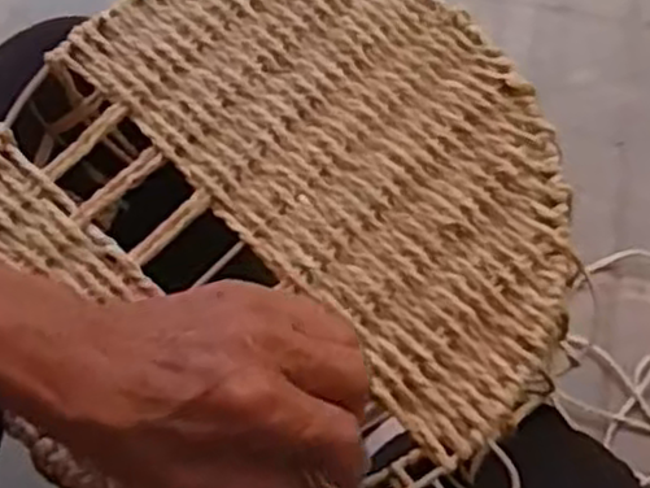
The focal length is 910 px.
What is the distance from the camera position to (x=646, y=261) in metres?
1.02

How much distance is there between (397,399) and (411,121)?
133 mm

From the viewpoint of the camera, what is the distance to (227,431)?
339 millimetres

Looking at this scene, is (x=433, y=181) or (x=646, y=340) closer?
(x=433, y=181)

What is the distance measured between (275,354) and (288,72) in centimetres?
16.7

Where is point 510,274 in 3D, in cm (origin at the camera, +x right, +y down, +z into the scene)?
(8.4, 1.3, 41.5)

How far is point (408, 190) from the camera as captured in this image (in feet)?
1.42

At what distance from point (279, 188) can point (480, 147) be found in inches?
3.88

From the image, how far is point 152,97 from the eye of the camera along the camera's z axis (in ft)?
1.50

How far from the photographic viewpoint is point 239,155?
445 mm

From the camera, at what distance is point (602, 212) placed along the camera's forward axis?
1.05 meters

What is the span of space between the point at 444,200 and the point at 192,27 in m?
0.16

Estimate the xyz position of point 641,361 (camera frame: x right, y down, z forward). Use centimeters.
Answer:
(32.8, 11.8, 95.4)

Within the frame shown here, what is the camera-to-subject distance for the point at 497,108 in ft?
1.44

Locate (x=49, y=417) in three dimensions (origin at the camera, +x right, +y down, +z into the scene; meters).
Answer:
(-0.101, 0.063, 0.345)

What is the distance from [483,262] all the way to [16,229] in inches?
8.79

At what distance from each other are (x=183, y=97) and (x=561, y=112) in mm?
745

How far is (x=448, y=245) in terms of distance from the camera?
0.42 m

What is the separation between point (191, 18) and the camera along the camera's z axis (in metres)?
0.47
